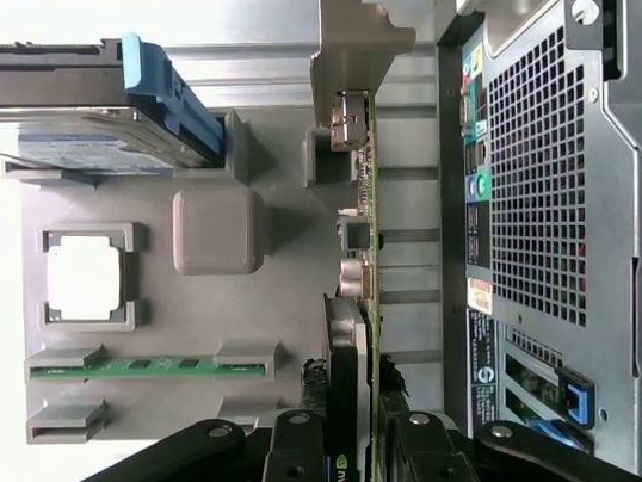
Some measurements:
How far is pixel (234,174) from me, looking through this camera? 26.3 cm
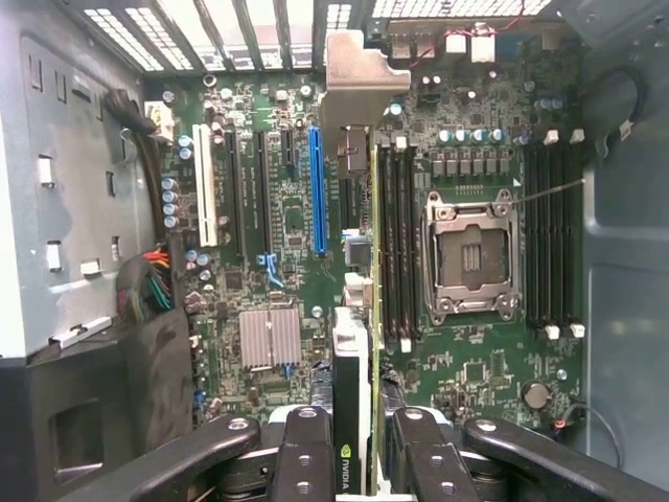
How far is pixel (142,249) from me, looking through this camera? 28.2 cm
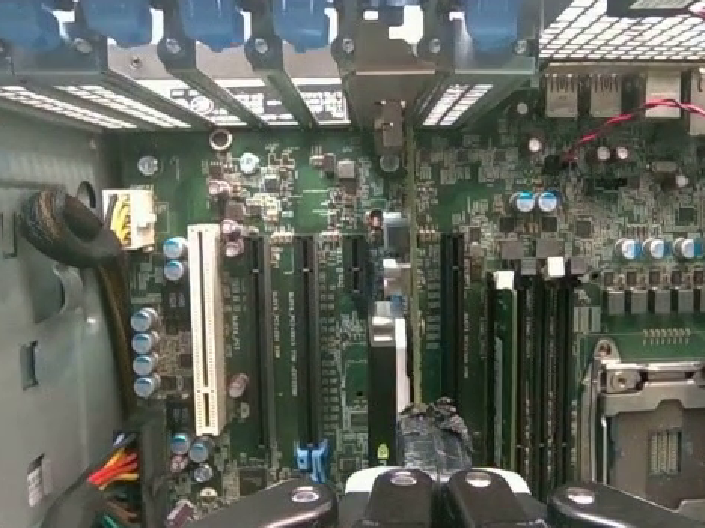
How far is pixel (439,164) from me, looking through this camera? 24.8 cm
